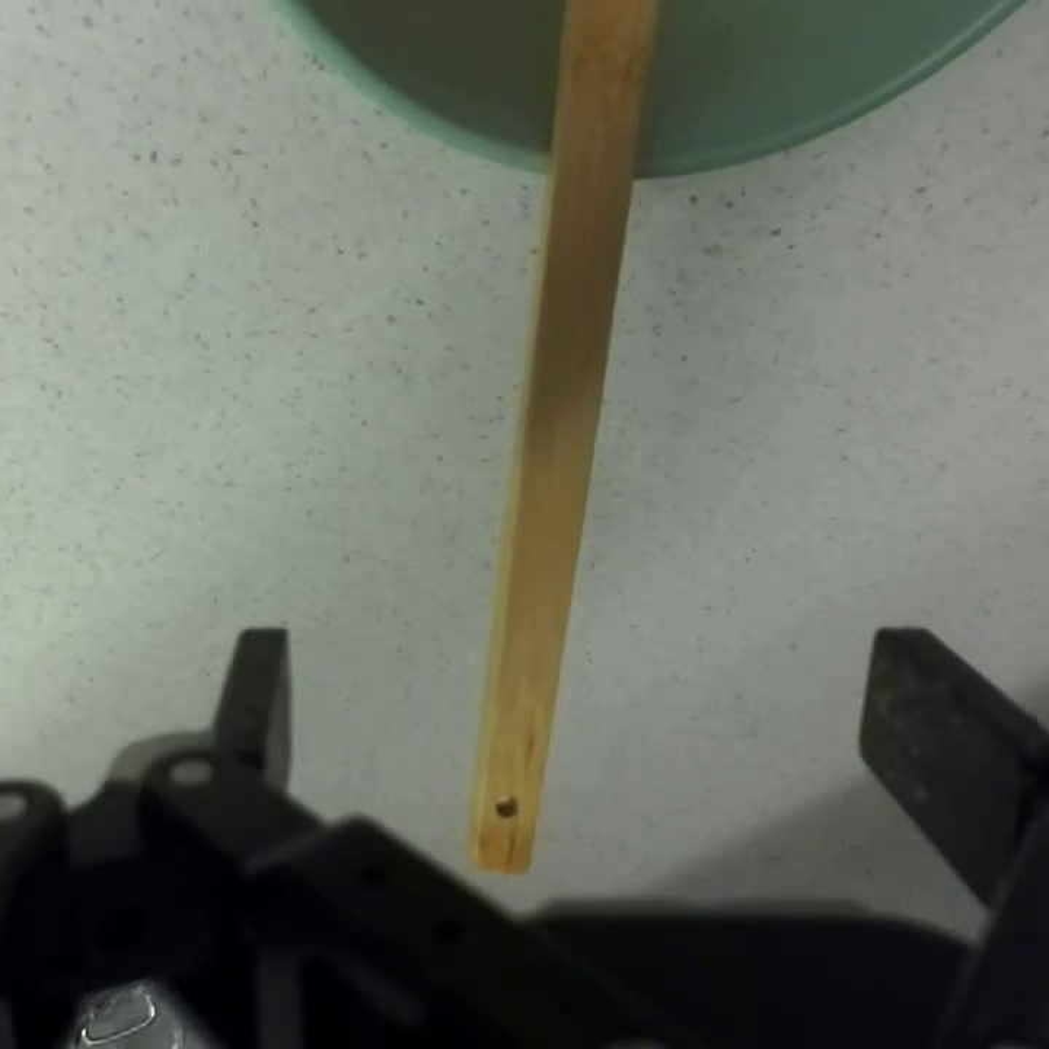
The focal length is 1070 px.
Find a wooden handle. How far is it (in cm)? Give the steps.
Pixel: (566, 318)
Edges: (519, 428), (594, 437)
Apparent span = sqrt((594 - 519)^2 + (437 - 428)^2) = 76 px
True span: about 1.4 cm
Depth = focal length * true span / apparent span = 1070 * 1.4 / 76 = 19.7 cm
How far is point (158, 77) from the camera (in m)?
0.269
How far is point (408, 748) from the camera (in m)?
0.474
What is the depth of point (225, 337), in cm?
32.3
